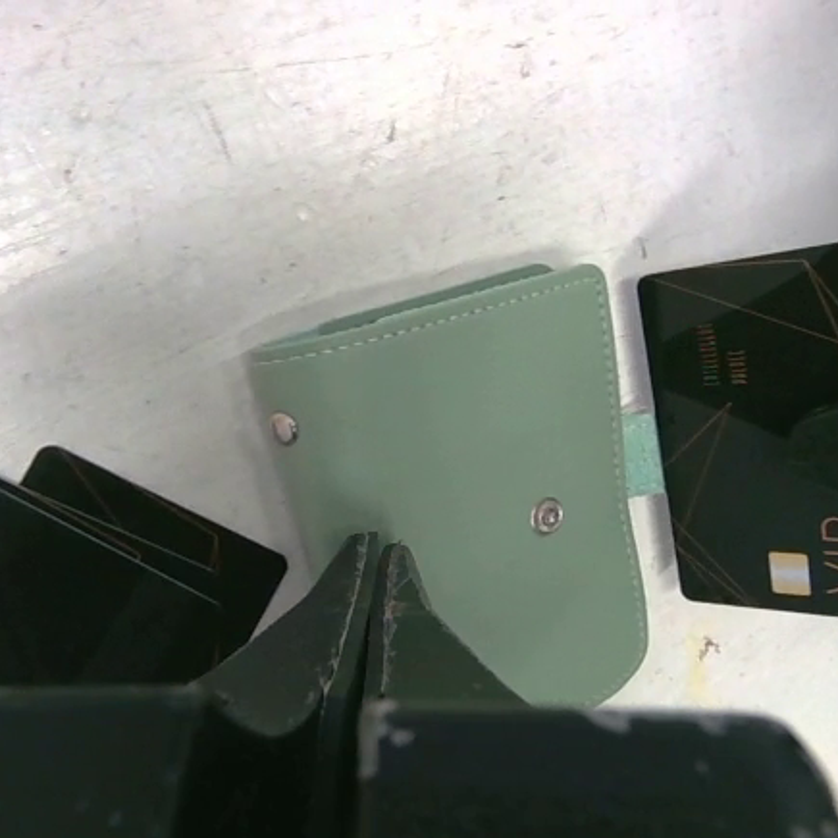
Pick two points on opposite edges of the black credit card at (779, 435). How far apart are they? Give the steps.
Real size ≈ 8.3 cm
Opposite edges: (769, 255), (790, 609)
Size in pixels = √((790 − 769)² + (609 − 255)²) = 355 px
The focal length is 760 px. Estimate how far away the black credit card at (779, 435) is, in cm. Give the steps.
Depth = focal length × real size / size in pixels = 760 × 8.3 / 355 = 17.8 cm
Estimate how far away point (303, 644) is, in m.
0.092
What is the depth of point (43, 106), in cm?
12.7
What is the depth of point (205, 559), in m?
0.151
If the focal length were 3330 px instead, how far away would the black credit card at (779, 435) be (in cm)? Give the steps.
Depth = focal length × real size / size in pixels = 3330 × 8.3 / 355 = 77.9 cm
